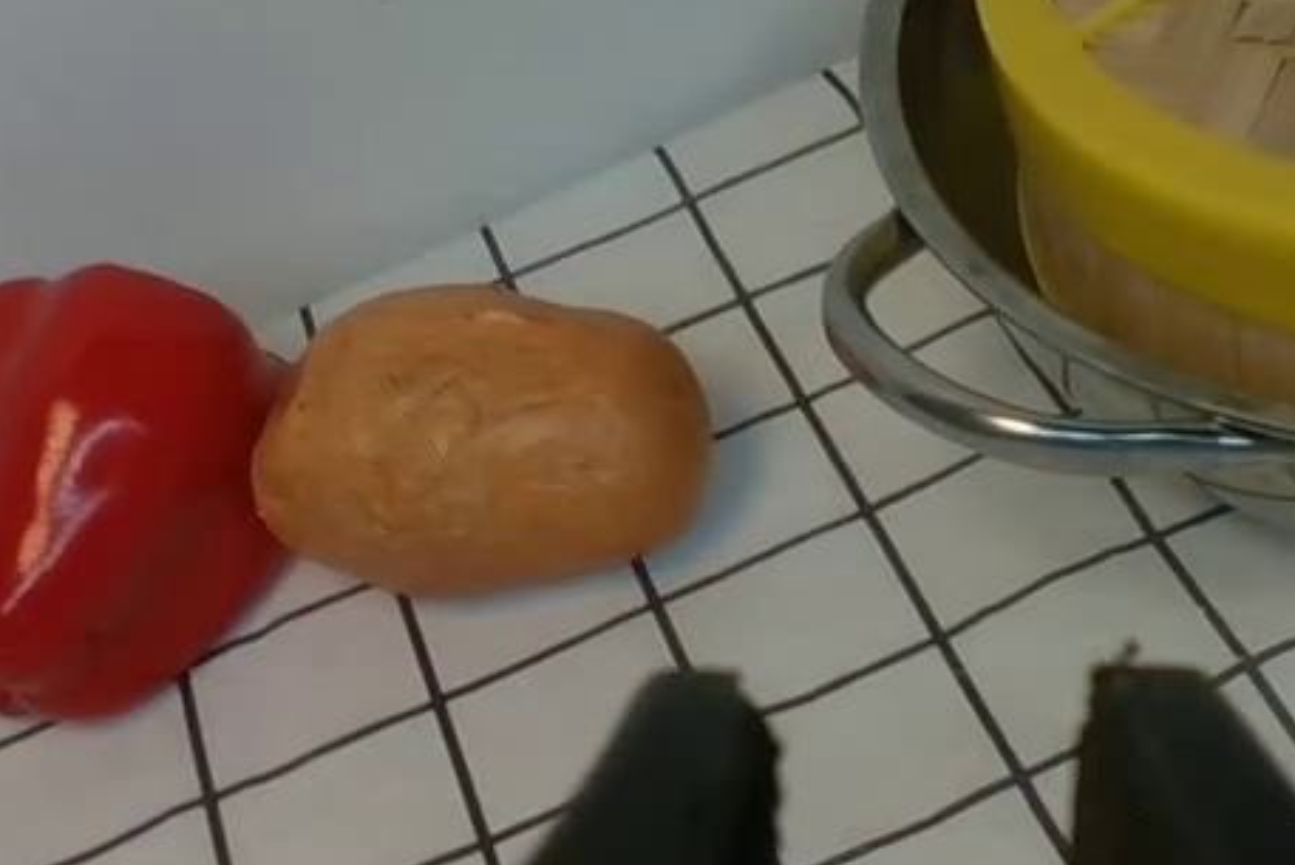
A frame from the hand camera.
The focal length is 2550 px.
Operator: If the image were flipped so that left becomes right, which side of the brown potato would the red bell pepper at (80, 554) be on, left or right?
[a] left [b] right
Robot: b
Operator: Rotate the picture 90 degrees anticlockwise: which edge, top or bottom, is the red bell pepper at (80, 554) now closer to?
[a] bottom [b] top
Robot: a
